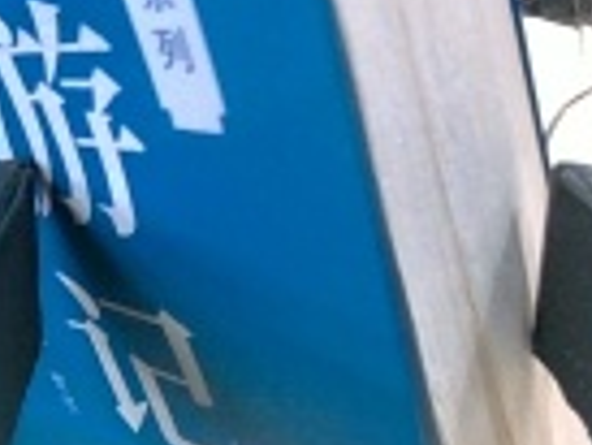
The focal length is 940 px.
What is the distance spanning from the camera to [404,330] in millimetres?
91

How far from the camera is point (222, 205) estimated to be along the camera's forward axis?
9.4 cm

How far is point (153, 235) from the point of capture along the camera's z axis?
10.2 cm

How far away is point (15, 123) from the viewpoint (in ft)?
0.34

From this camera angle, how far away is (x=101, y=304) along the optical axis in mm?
114
